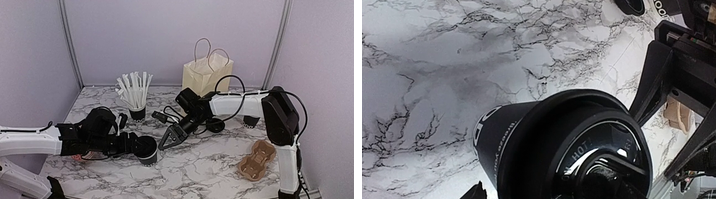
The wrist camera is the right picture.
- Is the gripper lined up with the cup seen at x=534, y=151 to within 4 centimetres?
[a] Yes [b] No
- a
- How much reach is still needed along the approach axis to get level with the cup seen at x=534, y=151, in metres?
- 0.011 metres.
